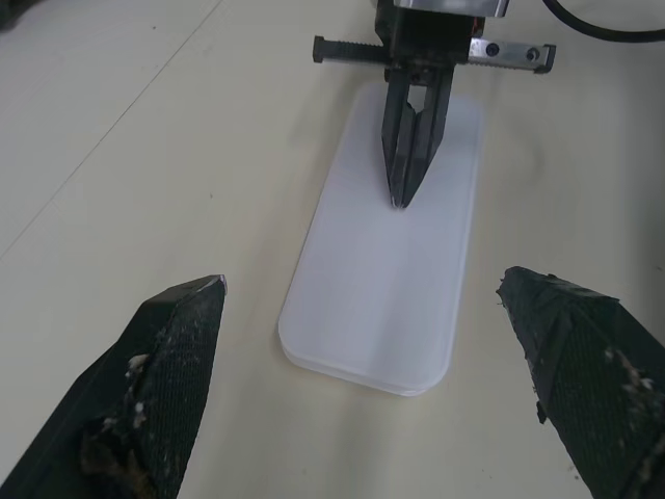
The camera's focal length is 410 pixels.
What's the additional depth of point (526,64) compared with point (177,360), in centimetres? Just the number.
12.9
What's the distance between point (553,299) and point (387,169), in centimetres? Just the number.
17.4
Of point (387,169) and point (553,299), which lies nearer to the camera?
point (553,299)
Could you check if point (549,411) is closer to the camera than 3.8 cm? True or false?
false
